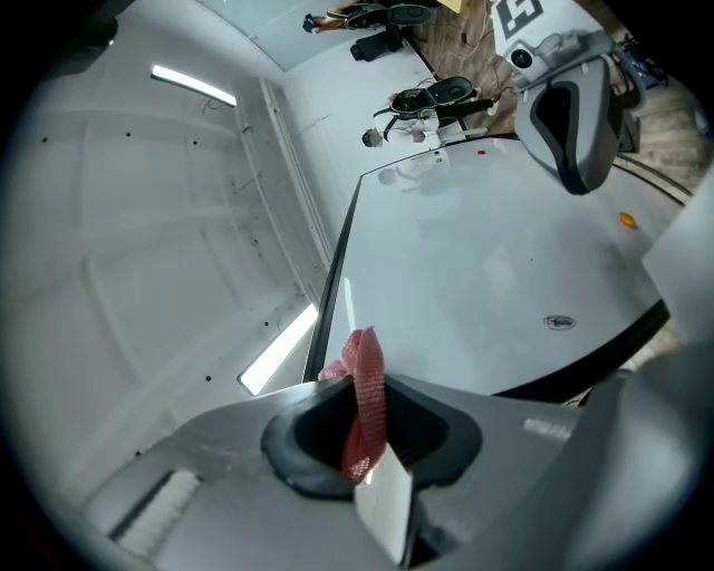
Of the spot at column 286, row 346 and the spot at column 319, row 264, is the latter farther from the camera?
a. No
b. Yes

b

Of the spot at column 415, row 308 and the spot at column 276, row 253, is the latter farther from the camera?
a. No
b. Yes

b

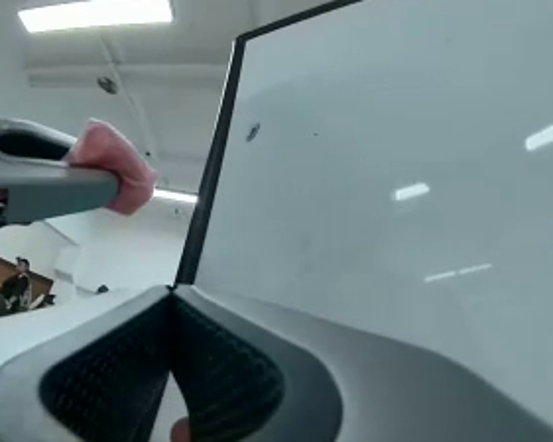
Of the spot at column 430, row 270 and the spot at column 357, row 197, is the latter farther from the camera?
a. No
b. Yes

b

Of the spot at column 239, row 109 and the spot at column 93, row 144, is the latter farther from the camera?
a. Yes
b. No

b

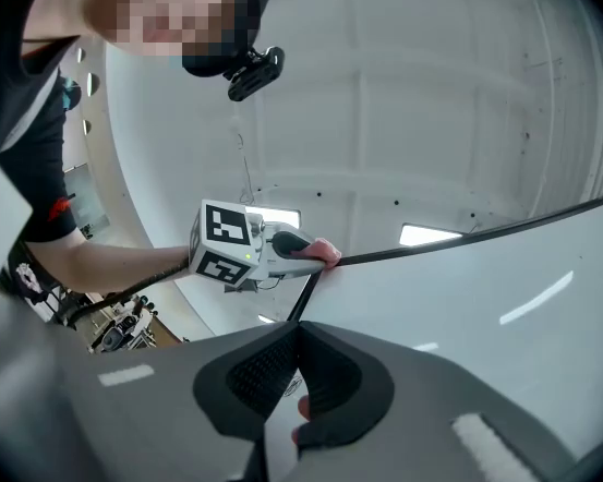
Of the spot at column 182, row 139 and the spot at column 386, row 135, is the latter farther from the camera?
a. Yes
b. No

b

Of the spot at column 169, row 175 and the spot at column 170, row 321, is the latter farther from the camera?
a. Yes
b. No

a

